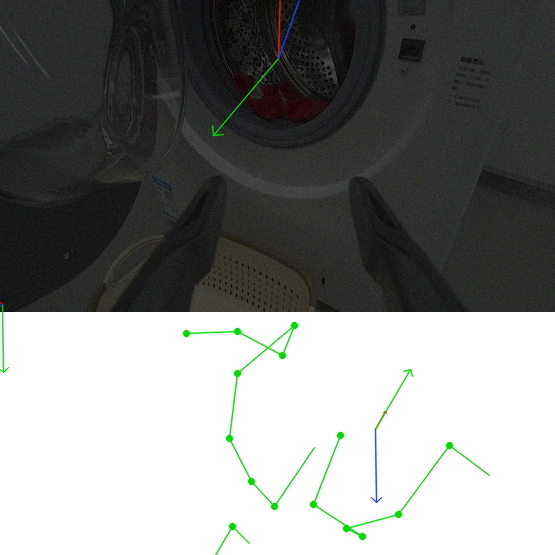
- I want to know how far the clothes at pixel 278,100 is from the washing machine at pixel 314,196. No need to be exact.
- 184 mm
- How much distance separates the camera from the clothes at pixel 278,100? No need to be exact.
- 542 mm
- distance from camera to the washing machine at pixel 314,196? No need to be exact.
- 449 mm
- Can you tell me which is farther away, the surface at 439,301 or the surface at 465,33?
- the surface at 465,33
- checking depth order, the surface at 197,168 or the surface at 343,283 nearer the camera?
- the surface at 343,283
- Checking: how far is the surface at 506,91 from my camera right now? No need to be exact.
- 279 mm
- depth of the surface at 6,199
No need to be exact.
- 256 mm
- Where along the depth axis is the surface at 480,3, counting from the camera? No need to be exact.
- 266 mm
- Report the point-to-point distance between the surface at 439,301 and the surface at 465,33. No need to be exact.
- 285 mm
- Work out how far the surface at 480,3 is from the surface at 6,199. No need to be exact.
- 429 mm
